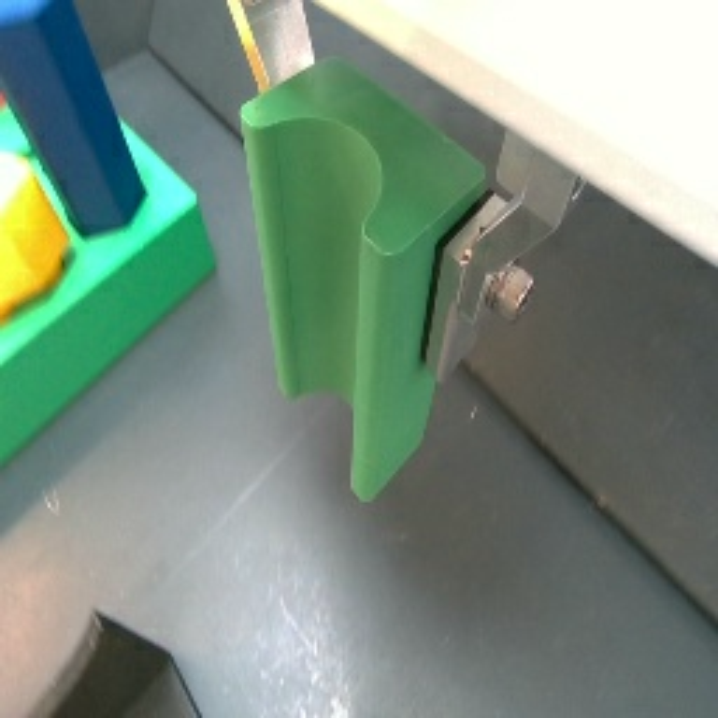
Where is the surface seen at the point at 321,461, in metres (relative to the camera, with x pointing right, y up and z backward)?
(-0.018, -0.046, -0.263)

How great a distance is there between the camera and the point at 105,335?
0.282 m

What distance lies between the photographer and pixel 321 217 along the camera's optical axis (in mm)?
144

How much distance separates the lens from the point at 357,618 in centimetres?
22.5

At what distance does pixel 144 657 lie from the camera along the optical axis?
0.189 meters

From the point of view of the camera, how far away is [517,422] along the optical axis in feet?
0.890

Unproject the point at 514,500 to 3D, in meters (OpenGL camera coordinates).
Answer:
(0.094, -0.061, -0.250)

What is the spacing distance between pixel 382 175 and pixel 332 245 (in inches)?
1.58

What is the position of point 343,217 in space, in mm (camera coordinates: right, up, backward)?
(-2, 34, -141)

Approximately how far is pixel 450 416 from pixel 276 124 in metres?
0.188

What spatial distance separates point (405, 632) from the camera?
0.222 meters

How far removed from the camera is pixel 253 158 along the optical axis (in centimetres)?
13.0

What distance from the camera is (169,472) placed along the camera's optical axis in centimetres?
26.2

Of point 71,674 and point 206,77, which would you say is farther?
point 206,77

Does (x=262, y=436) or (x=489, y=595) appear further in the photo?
(x=262, y=436)

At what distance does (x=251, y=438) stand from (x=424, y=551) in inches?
4.52

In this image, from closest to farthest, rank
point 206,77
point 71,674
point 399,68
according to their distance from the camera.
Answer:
point 71,674 < point 399,68 < point 206,77

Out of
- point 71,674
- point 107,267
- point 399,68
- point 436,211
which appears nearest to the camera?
point 436,211

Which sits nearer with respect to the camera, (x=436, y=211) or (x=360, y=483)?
(x=436, y=211)

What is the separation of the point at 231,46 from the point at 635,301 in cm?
36.1

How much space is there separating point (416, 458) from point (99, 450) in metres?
0.195

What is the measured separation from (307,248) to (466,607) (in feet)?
0.540

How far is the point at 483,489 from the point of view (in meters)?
0.254
